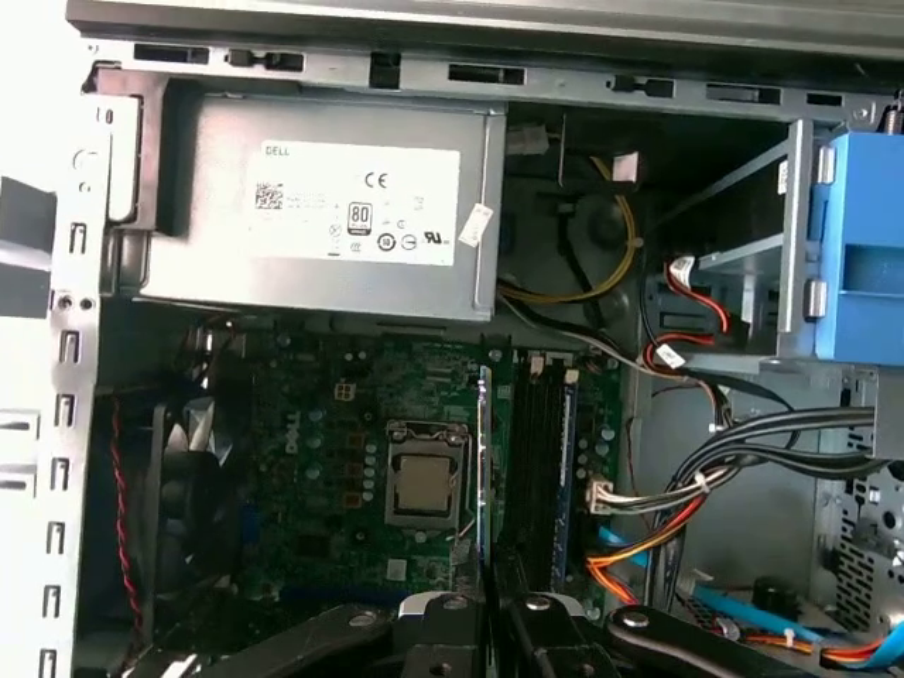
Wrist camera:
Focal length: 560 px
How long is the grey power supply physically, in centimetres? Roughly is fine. 12
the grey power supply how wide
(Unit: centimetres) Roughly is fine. 8
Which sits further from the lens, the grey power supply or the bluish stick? bluish stick
